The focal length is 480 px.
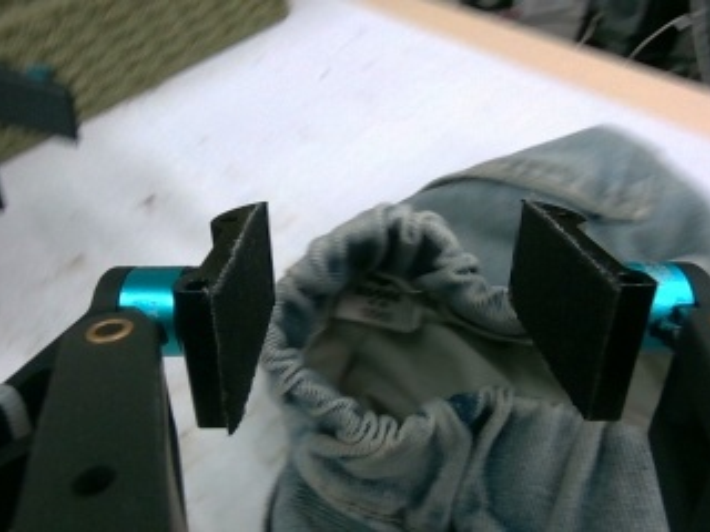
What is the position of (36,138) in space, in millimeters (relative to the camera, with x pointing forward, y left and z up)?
(319, 212, 85)

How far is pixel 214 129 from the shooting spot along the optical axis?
12.46 inches

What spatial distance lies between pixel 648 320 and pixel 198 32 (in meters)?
0.374

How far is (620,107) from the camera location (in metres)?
0.290

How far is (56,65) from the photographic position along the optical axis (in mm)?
306

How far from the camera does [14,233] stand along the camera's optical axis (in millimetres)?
271

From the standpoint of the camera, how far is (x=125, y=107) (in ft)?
1.132

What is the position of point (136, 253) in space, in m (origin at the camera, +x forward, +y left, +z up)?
(0.252, 0.114, 0.006)

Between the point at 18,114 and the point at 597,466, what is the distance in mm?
237

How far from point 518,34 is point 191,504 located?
14.77 inches

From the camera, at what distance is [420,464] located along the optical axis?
140mm

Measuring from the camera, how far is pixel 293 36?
1.278 feet

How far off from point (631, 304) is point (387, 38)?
34.9 cm

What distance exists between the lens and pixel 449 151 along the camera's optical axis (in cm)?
27.9

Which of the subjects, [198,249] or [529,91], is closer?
[198,249]

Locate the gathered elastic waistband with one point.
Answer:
[373, 251]

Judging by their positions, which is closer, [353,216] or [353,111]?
[353,216]
